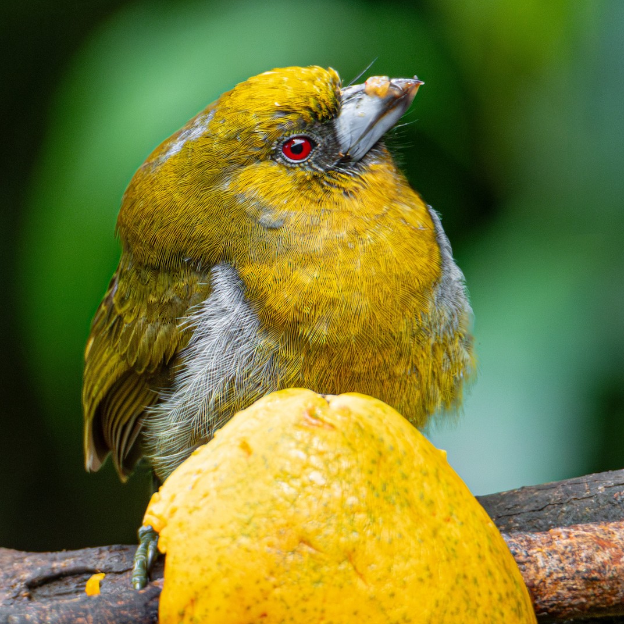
Prompt: Kindly provide the distance between the bird located at x=271, y=273 and the spot at pixel x=131, y=398. I need it in millimetres.
Response: 58 millimetres.

Prompt: Looking at this photo, what's the depth of the bird? I need it in millimetres.
Response: 276 millimetres.

Prompt: Depth of the spot at pixel x=608, y=312 from the viewer? I need it in millimetres.
Response: 314 millimetres.

Prompt: What is the distance between the camera and the spot at pixel x=131, y=398? I need it in millimetres.
Response: 311 millimetres.

